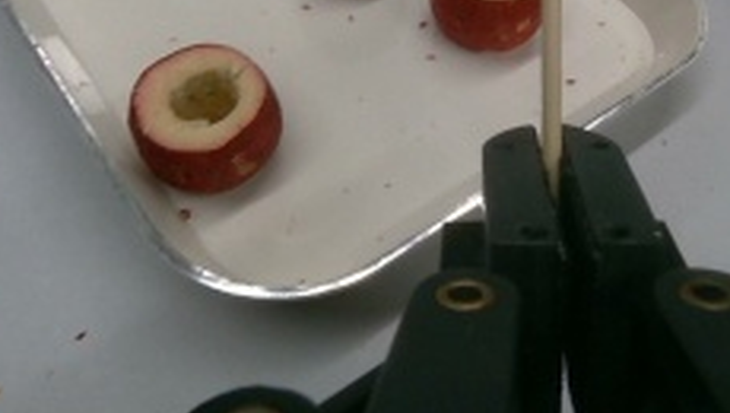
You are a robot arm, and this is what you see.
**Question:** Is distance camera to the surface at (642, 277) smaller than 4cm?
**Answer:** No

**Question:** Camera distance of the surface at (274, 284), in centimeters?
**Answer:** Close to 14.6cm.

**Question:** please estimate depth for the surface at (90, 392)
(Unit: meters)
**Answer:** It's roughly 0.138m from the lens.

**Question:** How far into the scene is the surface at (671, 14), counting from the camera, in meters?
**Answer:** That's 0.178m.

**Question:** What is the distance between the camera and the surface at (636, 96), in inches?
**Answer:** The camera is 6.0in from the surface at (636, 96).

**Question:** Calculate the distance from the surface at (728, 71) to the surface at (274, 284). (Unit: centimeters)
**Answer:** Estimated: 13.8cm.

